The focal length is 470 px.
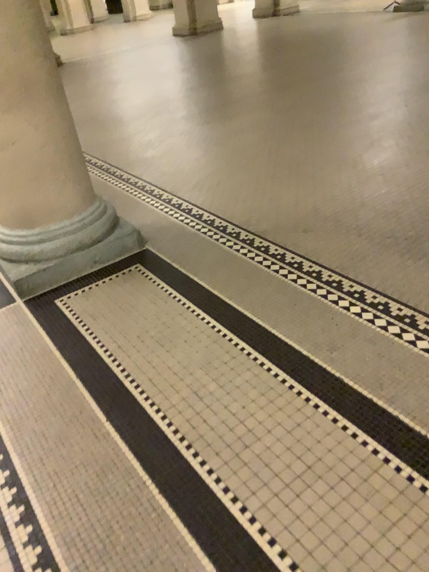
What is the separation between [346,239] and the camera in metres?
2.53

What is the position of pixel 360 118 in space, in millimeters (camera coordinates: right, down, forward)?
(1316, -1453, 4254)

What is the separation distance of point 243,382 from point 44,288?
49.9 inches

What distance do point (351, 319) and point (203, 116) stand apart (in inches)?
143

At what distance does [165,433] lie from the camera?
1.58 meters

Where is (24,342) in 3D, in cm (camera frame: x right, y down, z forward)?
(-85, 28, 213)

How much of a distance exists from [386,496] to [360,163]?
2583mm

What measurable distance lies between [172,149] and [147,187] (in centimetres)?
83

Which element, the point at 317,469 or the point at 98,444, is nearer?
the point at 317,469

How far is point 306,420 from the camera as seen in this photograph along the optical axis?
1558mm

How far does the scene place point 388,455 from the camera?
1400 mm

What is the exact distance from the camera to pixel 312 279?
7.40ft

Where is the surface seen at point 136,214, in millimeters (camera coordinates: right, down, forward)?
(-514, -435, 3150)

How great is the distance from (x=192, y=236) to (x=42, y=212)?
837 millimetres

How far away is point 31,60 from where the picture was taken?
2.09 m

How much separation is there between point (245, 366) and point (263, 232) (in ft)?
3.60

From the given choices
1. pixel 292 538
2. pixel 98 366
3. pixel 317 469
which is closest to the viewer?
pixel 292 538

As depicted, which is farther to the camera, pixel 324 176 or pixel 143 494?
pixel 324 176

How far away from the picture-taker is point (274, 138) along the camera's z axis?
13.4ft

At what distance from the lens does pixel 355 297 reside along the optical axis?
2092mm

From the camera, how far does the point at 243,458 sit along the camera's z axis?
1.46m

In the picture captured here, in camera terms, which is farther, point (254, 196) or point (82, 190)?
point (254, 196)

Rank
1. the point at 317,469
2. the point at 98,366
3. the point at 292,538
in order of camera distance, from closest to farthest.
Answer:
the point at 292,538, the point at 317,469, the point at 98,366
